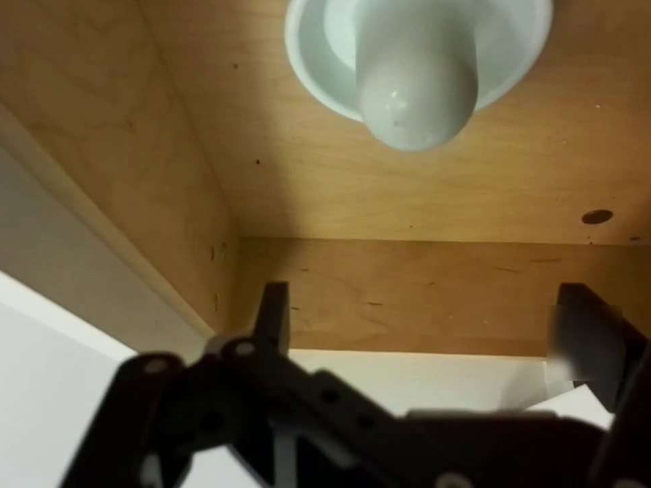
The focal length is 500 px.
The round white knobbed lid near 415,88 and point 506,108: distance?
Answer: 124 mm
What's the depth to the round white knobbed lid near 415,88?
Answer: 159 mm
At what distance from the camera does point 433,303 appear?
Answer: 381 mm
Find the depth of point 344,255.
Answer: 400 mm
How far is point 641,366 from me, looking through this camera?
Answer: 102 mm
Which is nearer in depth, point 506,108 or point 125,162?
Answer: point 125,162
